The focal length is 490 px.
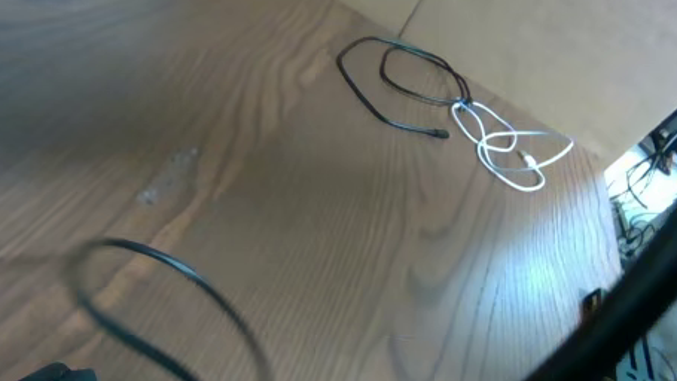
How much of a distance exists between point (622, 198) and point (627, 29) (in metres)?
2.236

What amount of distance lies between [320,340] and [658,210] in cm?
288.2

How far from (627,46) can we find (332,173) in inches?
19.80

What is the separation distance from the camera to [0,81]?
0.397 m

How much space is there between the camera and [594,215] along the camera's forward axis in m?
0.677

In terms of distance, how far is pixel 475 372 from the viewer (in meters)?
0.401

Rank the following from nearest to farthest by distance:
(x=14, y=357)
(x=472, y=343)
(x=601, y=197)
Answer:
(x=14, y=357) → (x=472, y=343) → (x=601, y=197)

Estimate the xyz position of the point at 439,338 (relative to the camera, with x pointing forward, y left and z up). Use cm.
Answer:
(41.0, -8.6, -12.7)

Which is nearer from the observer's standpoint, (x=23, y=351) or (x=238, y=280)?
(x=23, y=351)

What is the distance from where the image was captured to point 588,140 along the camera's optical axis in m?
0.804

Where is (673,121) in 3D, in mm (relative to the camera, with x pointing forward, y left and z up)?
(3157, -2118, 434)

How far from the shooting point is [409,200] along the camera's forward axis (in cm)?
52.2

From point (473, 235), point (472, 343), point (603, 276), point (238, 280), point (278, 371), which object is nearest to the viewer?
point (278, 371)

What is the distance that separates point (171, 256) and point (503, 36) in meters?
0.613

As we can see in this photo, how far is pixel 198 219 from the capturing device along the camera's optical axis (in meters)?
0.388

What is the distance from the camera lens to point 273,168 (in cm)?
46.5

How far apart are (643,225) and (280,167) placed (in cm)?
261.7

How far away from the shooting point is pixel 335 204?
0.469 m

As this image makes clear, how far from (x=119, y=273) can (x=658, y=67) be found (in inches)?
29.80

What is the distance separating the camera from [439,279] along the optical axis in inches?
18.12

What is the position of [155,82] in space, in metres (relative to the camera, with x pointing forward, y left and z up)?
(0.478, 0.181, 0.106)

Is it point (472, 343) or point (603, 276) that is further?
point (603, 276)

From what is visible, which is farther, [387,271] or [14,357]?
[387,271]
